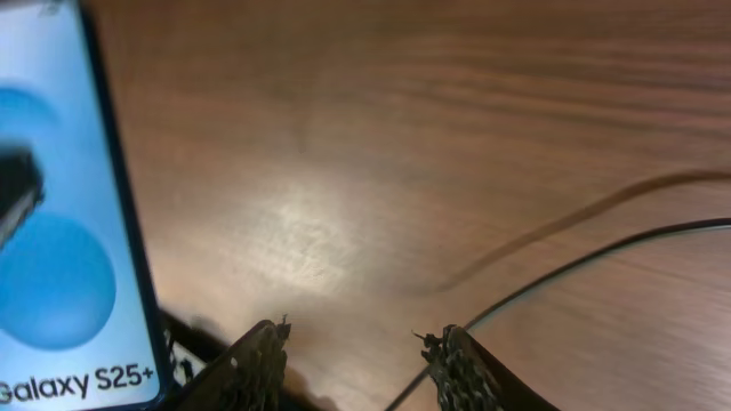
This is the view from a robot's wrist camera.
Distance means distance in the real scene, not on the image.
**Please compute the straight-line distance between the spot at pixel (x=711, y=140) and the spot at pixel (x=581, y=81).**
~6.2 centimeters.

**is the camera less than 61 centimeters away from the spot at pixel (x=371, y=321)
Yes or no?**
Yes.

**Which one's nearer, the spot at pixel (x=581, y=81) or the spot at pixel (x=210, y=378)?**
The spot at pixel (x=210, y=378).

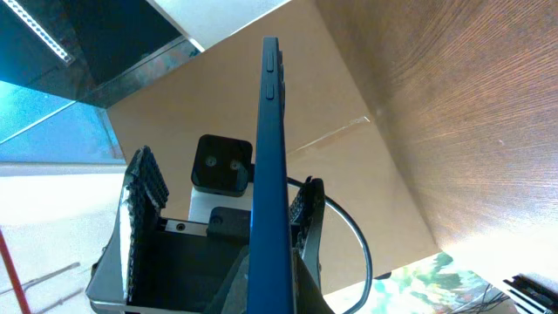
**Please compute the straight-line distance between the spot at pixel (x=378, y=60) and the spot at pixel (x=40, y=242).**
~282.0 centimeters.

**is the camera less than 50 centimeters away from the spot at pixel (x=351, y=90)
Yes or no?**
No.

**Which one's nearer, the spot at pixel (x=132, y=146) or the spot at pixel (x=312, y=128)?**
The spot at pixel (x=312, y=128).

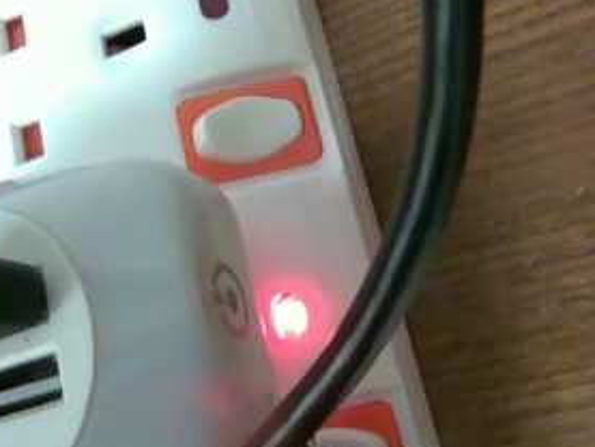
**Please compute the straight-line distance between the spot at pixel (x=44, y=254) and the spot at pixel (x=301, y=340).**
~4.4 centimeters.

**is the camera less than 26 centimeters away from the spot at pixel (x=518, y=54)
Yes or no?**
Yes.

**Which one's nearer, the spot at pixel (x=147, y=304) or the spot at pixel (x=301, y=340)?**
The spot at pixel (x=147, y=304).

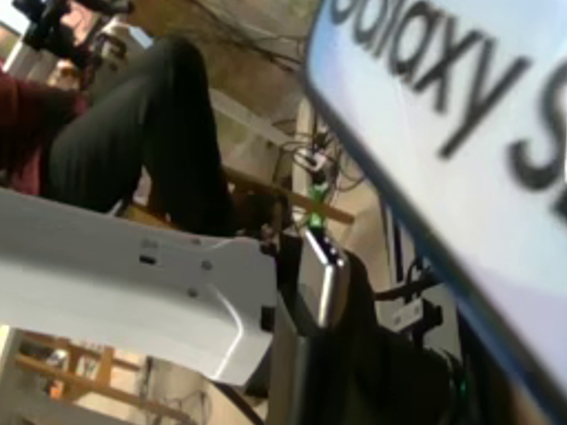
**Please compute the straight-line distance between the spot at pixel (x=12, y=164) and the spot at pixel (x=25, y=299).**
~152.9 centimeters.

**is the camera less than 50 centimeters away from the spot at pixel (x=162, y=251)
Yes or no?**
Yes.

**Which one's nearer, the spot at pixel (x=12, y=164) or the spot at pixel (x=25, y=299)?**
The spot at pixel (x=25, y=299).

